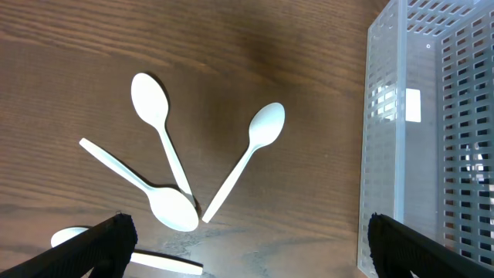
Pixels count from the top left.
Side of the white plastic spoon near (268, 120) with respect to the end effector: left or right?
Confirmed: right.
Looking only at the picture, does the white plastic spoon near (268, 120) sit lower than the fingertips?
No.
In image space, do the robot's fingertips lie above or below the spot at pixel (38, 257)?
In the frame, the robot's fingertips are above the spot at pixel (38, 257).
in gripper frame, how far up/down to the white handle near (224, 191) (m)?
In the gripper's frame, the vertical correction needed to align with the white handle near (224, 191) is 0.115 m down.
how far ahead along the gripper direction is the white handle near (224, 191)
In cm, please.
Looks like 16.9 cm.
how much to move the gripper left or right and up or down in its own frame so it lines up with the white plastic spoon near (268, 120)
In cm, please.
In the gripper's own frame, pointing the fingers straight at the white plastic spoon near (268, 120) calls for a shift of 2.4 cm to the right and 4.5 cm down.
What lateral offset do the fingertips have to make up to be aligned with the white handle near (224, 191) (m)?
Roughly 0.029 m to the left for the white handle near (224, 191).
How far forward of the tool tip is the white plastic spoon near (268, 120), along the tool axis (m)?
0.220 m more.
